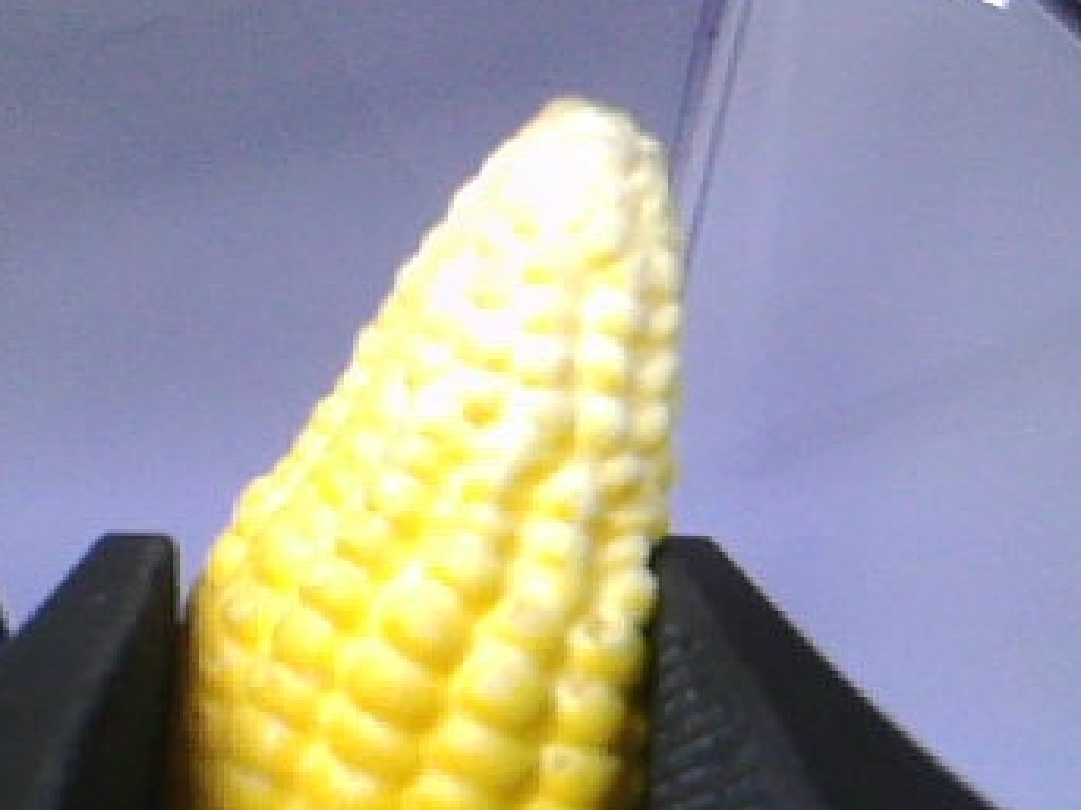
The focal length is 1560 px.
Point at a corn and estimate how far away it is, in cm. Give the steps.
Position in the image: (408, 748)
Opposite edges: (208, 571), (651, 607)
Span in pixels = sqrt((651 - 208)**2 + (607 - 571)**2) = 444 px
True span ~ 3.1 cm
Depth = focal length * true span / span in pixels = 1560 * 3.1 / 444 = 10.9 cm
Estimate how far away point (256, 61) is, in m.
0.73
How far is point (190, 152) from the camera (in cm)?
73.8
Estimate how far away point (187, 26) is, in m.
0.71
